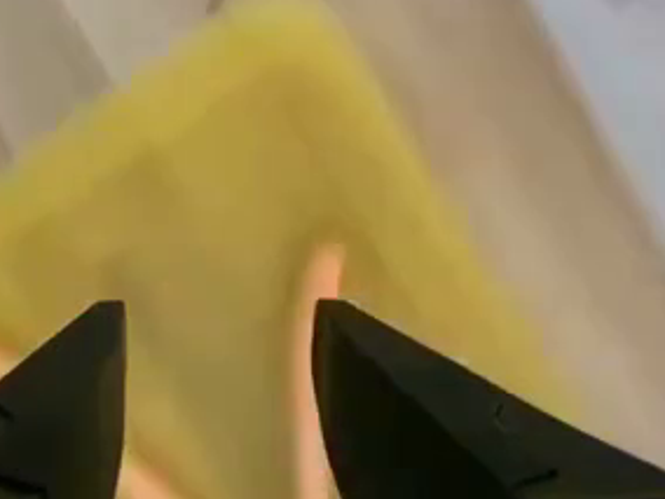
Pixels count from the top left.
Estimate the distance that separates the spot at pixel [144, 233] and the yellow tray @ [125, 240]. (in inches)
0.3 inches
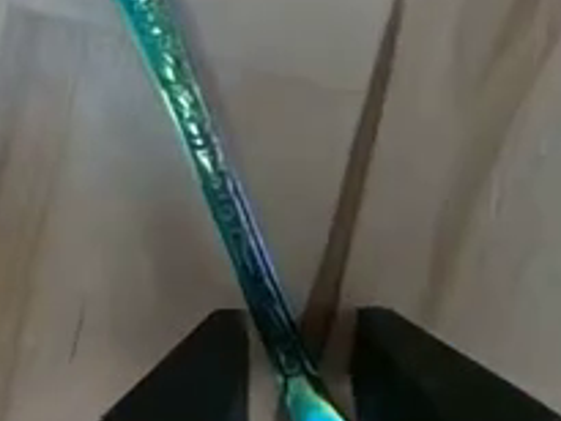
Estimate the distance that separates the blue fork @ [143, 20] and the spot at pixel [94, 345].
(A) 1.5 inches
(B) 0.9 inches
(A) 1.5 inches
